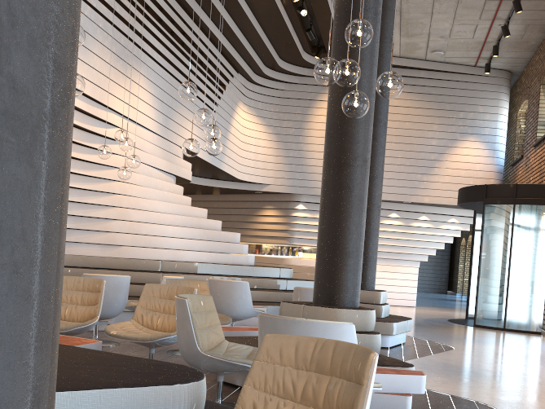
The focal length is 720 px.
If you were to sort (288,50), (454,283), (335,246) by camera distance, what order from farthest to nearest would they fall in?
(454,283) → (288,50) → (335,246)

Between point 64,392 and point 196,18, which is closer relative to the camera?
point 64,392

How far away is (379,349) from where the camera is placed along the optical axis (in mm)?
5519

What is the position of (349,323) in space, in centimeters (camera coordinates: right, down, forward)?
(39, 60, 361)

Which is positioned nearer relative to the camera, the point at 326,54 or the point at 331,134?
the point at 331,134

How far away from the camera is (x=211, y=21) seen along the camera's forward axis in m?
13.8

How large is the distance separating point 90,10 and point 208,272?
13.5 ft

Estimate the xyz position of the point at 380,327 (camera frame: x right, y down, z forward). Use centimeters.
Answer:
(138, 156, 912)

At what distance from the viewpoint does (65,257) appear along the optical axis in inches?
381

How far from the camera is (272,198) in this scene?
61.2ft

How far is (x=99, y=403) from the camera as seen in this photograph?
2.47 meters

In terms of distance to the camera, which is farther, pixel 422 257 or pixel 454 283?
pixel 454 283

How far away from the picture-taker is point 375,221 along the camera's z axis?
1005 cm

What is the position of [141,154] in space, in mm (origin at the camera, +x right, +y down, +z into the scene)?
(-1954, -740, 10728)

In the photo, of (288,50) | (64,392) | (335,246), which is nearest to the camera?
(64,392)

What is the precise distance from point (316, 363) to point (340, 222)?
3.04 metres

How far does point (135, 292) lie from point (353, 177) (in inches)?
202

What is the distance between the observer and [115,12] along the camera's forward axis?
9.72 meters

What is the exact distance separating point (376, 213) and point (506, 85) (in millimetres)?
10050

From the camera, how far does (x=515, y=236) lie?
1369 centimetres

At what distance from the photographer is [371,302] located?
9740 millimetres

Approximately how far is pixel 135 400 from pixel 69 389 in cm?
26

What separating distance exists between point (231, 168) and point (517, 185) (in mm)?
6167
